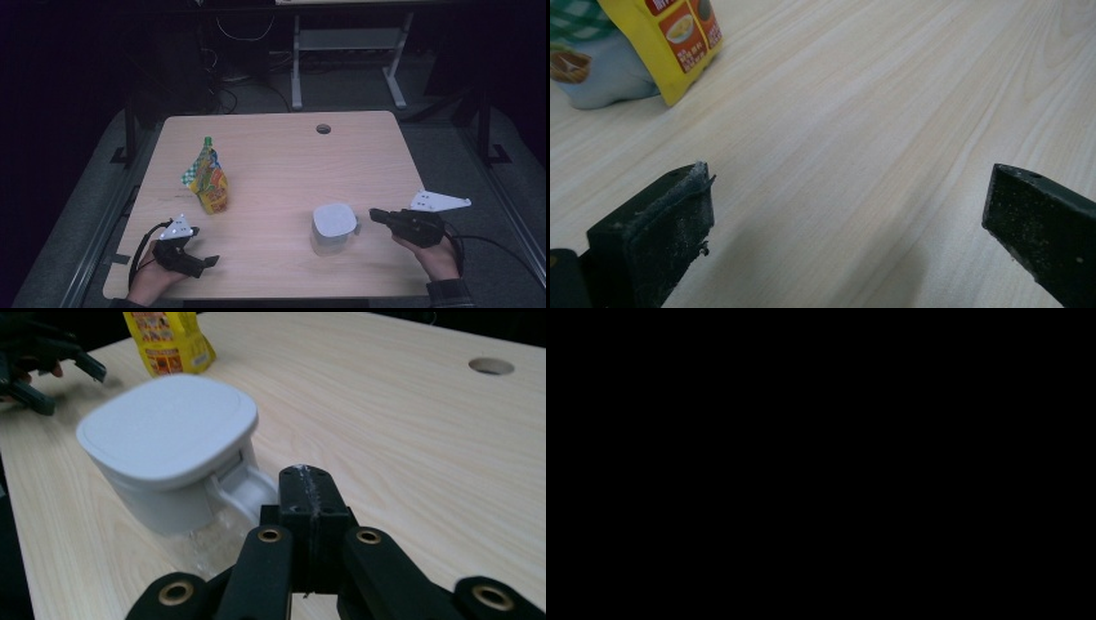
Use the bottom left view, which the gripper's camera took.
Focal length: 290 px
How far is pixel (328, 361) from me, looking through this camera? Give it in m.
~0.416 metres
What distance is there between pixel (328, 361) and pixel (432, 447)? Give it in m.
~0.210 metres
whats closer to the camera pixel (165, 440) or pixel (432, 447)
pixel (165, 440)
